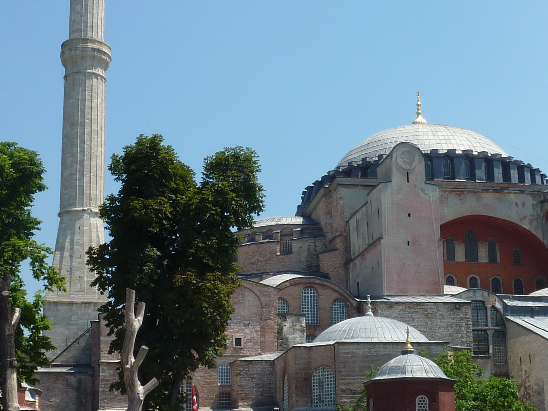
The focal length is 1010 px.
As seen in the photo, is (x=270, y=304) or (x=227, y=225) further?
(x=270, y=304)

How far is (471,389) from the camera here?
35696 mm

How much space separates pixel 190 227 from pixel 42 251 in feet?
10.7

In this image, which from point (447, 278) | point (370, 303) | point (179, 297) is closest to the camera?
point (179, 297)

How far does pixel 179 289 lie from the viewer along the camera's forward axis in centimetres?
2065

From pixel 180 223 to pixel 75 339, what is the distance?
25.8 m

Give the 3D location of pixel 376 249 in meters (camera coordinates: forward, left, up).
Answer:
(46.54, -4.71, -2.03)

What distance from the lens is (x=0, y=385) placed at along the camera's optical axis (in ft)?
67.7

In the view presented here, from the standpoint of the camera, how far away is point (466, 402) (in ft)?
115

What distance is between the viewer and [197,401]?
38483mm

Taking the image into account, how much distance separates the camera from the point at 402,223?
46572mm

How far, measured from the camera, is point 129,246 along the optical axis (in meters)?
21.3

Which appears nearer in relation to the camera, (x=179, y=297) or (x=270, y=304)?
(x=179, y=297)

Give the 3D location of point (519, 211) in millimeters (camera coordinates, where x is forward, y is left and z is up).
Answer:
(53291, -12897, -359)

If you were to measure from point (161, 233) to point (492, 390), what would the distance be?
18.6 m

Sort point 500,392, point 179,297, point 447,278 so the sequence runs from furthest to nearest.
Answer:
point 447,278 > point 500,392 > point 179,297

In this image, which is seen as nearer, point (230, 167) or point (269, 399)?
point (230, 167)

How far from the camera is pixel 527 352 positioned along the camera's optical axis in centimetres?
4257

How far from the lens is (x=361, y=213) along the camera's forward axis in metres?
49.7

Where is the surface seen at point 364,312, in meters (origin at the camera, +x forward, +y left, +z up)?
(44.63, -4.04, -4.74)

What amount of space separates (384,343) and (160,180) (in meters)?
18.8

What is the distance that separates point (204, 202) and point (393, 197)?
2632cm

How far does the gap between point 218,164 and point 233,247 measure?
72.9 inches
